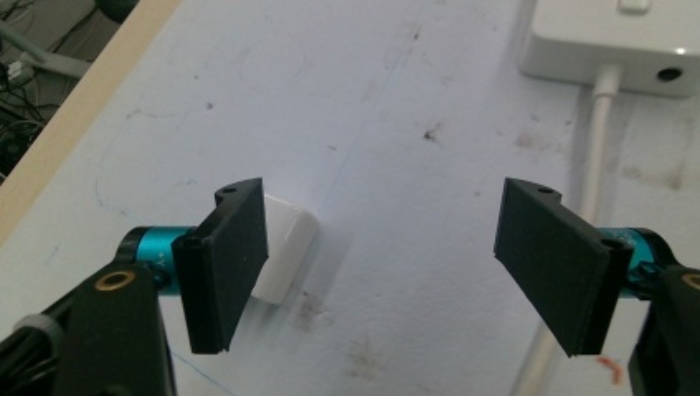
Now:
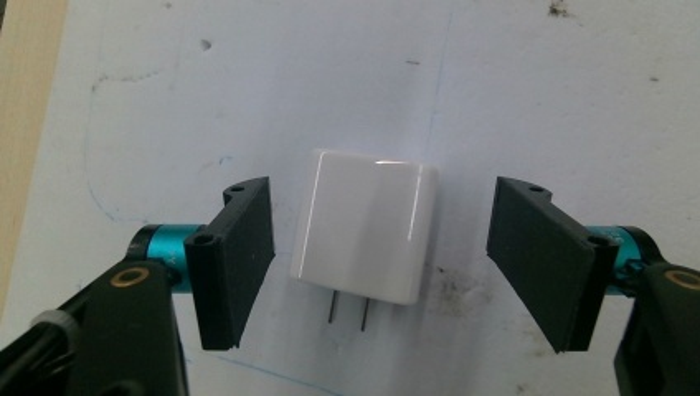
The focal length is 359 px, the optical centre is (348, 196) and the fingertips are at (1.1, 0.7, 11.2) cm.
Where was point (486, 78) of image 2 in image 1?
[374, 168]
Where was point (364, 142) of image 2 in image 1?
[284, 191]
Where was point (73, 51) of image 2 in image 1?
[126, 91]
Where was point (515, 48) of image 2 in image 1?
[397, 154]
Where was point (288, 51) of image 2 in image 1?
[258, 122]
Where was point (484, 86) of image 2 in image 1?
[371, 173]
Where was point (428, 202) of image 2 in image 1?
[305, 239]
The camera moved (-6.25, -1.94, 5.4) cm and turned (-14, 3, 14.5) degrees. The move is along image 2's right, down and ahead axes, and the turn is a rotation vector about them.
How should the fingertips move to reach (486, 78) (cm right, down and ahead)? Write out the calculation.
Same point in image 1: (374, 168)
Lens distortion: small
Without the rotation = (374, 168) rotated by (14, -3, -14.5) degrees = (336, 74)
Disparity in x = 336 - 486 = -150 px
Pixels from centre = 336 - 348 = -12 px
Depth = (focal length * move right - pixels from centre * move ahead) / disparity = (359 * (-6.25) - (-12) * 5.4) / (-150) = (-2243.75 - (-64.8)) / (-150) = -2178.95 / (-150) = 14.5 cm
Right of the camera = (x - centre x) * depth / focal length = (486 - 348) * 14.5 / 359 = 5.6 cm
Down from the camera = (y - centre y) * depth / focal length = (78 - 196) * 14.5 / 359 = -4.8 cm
From the fingertips = (right, down, depth) - fingertips = (5.6, -4.8, 14.5) - (1.1, 0.7, 11.2) = (4.5, -5.5, 3.3) cm
Would the fingertips close on that exact spot? no
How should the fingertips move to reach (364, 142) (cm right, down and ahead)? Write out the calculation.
Same point in image 1: (284, 191)
Lens distortion: small
Without the rotation = (284, 191) rotated by (14, -3, -14.5) degrees = (252, 121)
Disparity in x = 252 - 364 = -112 px
Pixels from centre = 252 - 348 = -96 px
Depth = (focal length * move right - pixels from centre * move ahead) / disparity = (359 * (-6.25) - (-96) * 5.4) / (-112) = (-2243.75 - (-518.4)) / (-112) = -1725.35 / (-112) = 15.4 cm
Right of the camera = (x - centre x) * depth / focal length = (364 - 348) * 15.4 / 359 = 0.7 cm
Down from the camera = (y - centre y) * depth / focal length = (142 - 196) * 15.4 / 359 = -2.3 cm
From the fingertips = (right, down, depth) - fingertips = (0.7, -2.3, 15.4) - (1.1, 0.7, 11.2) = (-0.4, -3.0, 4.2) cm
Would the fingertips close on that exact spot? no
